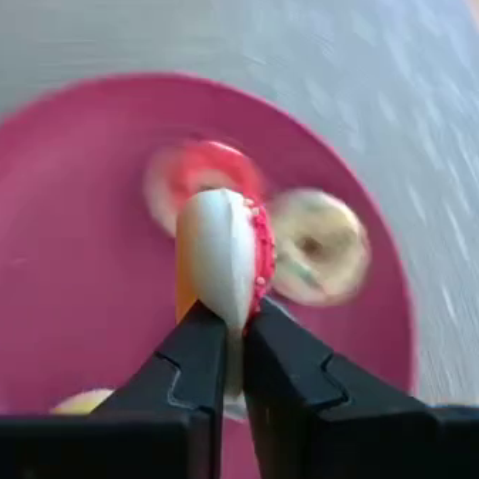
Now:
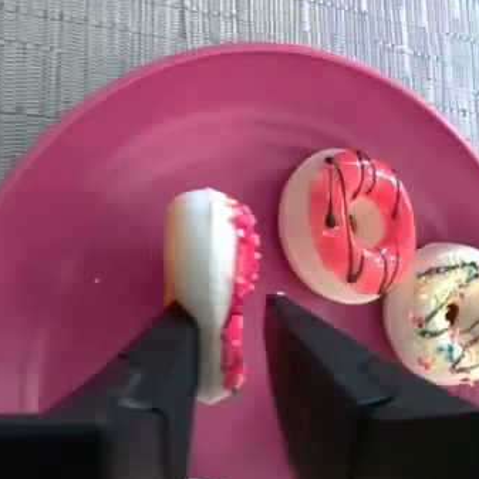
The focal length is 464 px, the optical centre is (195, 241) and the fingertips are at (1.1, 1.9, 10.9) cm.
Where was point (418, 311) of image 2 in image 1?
[280, 249]
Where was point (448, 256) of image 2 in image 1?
[293, 203]
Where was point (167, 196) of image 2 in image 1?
[62, 185]
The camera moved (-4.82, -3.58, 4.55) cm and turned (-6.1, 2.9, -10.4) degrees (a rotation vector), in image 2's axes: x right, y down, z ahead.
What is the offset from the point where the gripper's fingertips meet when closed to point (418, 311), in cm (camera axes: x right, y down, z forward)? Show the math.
Match in image 1: (280, 249)
Lens distortion: small
Corrected for the turn = (280, 249) rotated by (6.1, -2.9, 10.4) degrees = (258, 213)
Parallax in x = 258 - 418 = -160 px
Pixels from centre = 258 - 195 = 63 px
Depth = (focal length * move right - pixels from centre * move ahead) / parallax = (464 * (-4.82) - 63 * 4.55) / (-160) = (-2236.48 - 286.65) / (-160) = -2523.13 / (-160) = 15.8 cm
Right of the camera = (x - centre x) * depth / focal length = (418 - 195) * 15.8 / 464 = 7.6 cm
Down from the camera = (y - centre y) * depth / focal length = (311 - 241) * 15.8 / 464 = 2.4 cm
From the fingertips = (right, down, depth) - fingertips = (7.6, 2.4, 15.8) - (1.1, 1.9, 10.9) = (6.5, 0.5, 4.9) cm
Between the fingers? no
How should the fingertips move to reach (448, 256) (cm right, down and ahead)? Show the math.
Match in image 1: (293, 203)
Lens distortion: small
Corrected for the turn = (293, 203) rotated by (6.1, -2.9, 10.4) degrees = (280, 170)
Parallax in x = 280 - 448 = -168 px
Pixels from centre = 280 - 195 = 85 px
Depth = (focal length * move right - pixels from centre * move ahead) / parallax = (464 * (-4.82) - 85 * 4.55) / (-168) = (-2236.48 - 386.75) / (-168) = -2623.23 / (-168) = 15.6 cm
Right of the camera = (x - centre x) * depth / focal length = (448 - 195) * 15.6 / 464 = 8.5 cm
Down from the camera = (y - centre y) * depth / focal length = (256 - 241) * 15.6 / 464 = 0.5 cm
From the fingertips = (right, down, depth) - fingertips = (8.5, 0.5, 15.6) - (1.1, 1.9, 10.9) = (7.4, -1.4, 4.7) cm
Between the fingers? no
